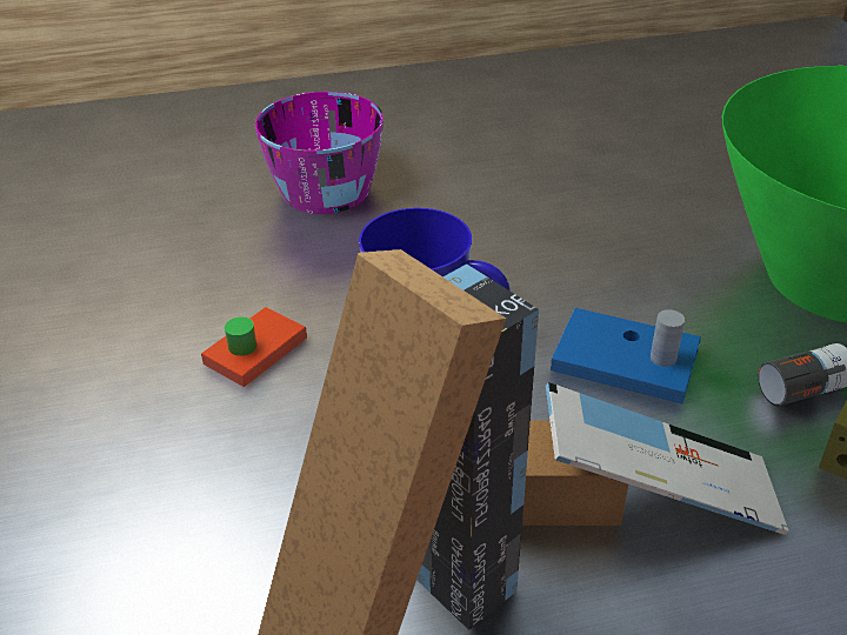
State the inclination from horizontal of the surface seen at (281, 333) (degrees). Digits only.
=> 0
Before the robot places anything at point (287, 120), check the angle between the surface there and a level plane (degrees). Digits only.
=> 81
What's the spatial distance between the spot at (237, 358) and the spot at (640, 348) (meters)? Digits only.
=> 0.311
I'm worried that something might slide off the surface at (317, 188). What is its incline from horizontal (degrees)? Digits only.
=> 76
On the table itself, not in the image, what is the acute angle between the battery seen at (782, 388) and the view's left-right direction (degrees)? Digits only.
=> 19
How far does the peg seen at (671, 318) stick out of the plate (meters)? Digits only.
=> 0.039
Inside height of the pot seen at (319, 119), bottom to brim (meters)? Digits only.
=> 0.072
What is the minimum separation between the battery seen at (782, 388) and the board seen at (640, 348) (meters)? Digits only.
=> 0.047
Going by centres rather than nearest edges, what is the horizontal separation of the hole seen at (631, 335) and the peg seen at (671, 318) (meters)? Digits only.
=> 0.033
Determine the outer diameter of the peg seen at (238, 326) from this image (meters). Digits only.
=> 0.022
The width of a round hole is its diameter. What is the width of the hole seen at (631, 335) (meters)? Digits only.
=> 0.013
